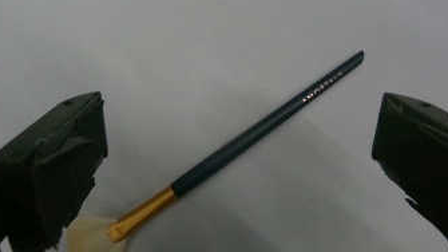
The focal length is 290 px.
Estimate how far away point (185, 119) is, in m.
0.14
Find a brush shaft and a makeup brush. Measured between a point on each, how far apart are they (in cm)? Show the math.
Brush shaft: pixel (233, 148), depth ≈ 13.3 cm
Makeup brush: pixel (95, 235), depth ≈ 13.4 cm
Gap across the image ≈ 7.6 cm
Depth gap = 13.4 - 13.3 = 0.1 cm
Distance = √(gap across the image² + depth gap²) = √(7.6² + 0.1²) = 7.6 cm
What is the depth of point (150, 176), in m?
0.14
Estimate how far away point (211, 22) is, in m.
0.15
